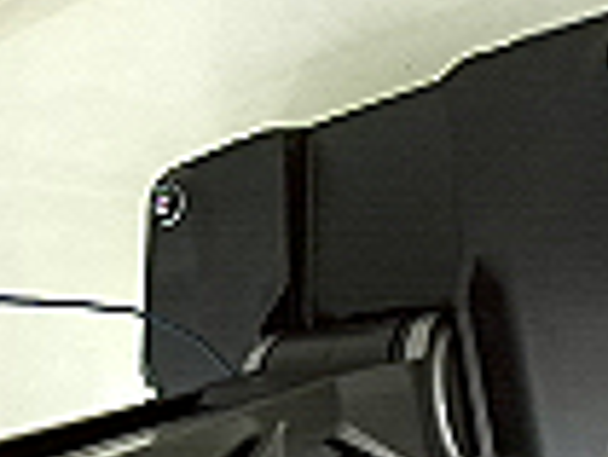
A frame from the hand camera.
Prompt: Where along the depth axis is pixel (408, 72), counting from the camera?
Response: 81.5 cm.

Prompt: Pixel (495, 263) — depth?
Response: 41.7 cm.

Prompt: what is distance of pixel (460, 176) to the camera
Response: 44.9 cm.

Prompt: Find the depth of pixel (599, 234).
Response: 38.6 cm.

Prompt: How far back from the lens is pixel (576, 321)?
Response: 38.2 cm.

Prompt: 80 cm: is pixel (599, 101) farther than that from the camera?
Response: No.

